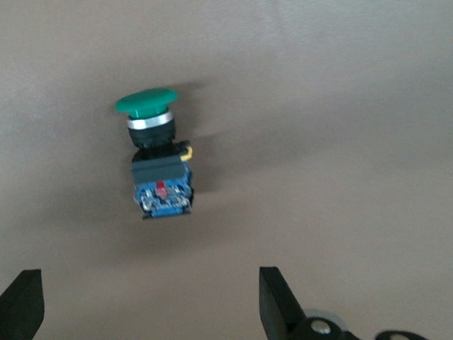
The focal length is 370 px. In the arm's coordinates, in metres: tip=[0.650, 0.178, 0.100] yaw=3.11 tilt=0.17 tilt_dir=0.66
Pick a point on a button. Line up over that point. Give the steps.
Button: at (156, 158)
Spot straight below the gripper: (171, 211)
Offset right in the picture ≈ -0.009 m
Offset up in the picture ≈ 0.035 m
Picture right, in the arm's axes = (cos(yaw), sin(yaw)) = (cos(3.11), sin(3.11)) = (-1.000, 0.032)
Picture up, in the arm's axes = (-sin(yaw), cos(yaw)) = (-0.032, -1.000)
Move = offset right × picture right + offset up × picture up = -0.009 × (-1.000, 0.032) + 0.035 × (-0.032, -1.000) = (0.008, -0.035) m
Goal = tip + move = (0.650, 0.178) + (0.008, -0.035) = (0.658, 0.143) m
Length of the move = √(0.008² + (-0.035)²) = 0.036 m
Lined up to begin with (within 0.02 m)? 0.036 ≥ 0.02, so no
